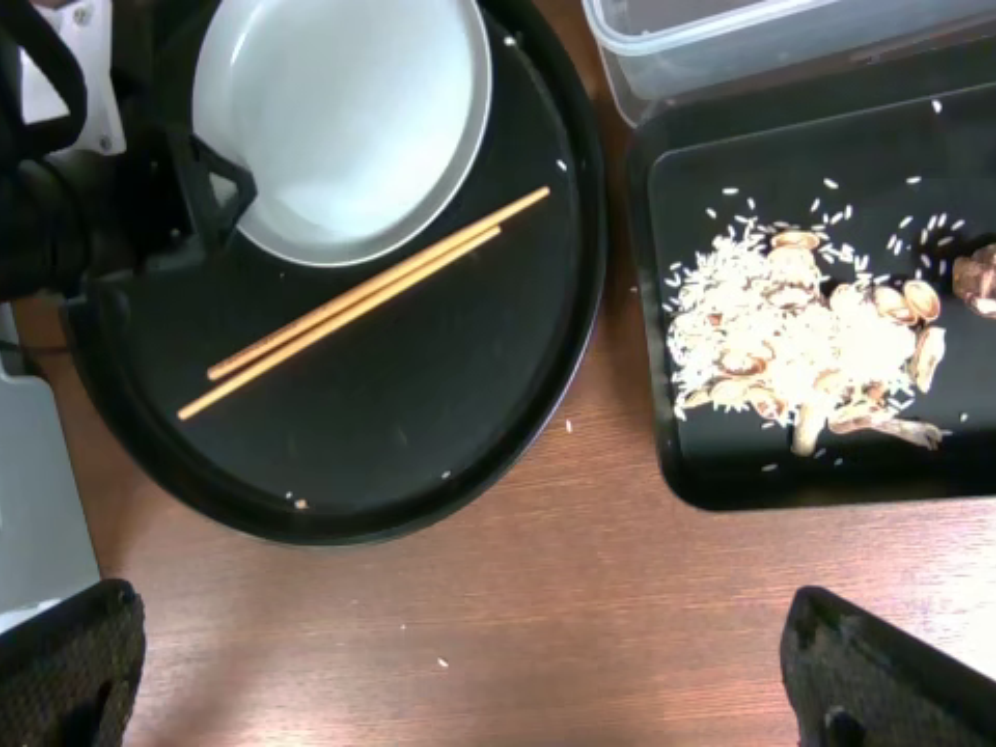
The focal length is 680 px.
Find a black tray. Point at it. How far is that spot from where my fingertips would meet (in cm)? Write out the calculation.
Where the fingertips would meet: pixel (457, 619), depth ≈ 9.5 cm
Black tray: pixel (849, 127), depth ≈ 31.7 cm
Forward = object depth − fingertip depth = 31.7 − 9.5 = 22.2 cm
Right of the fingertips ≈ 18.6 cm
Down from the fingertips ≈ -15.1 cm
Distance = √(forward² + right² + down²) = √(22.2² + 18.6² + (-15.1)²) = 32.7 cm
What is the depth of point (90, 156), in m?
0.291
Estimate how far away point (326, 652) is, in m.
0.427
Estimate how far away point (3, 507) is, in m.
0.430
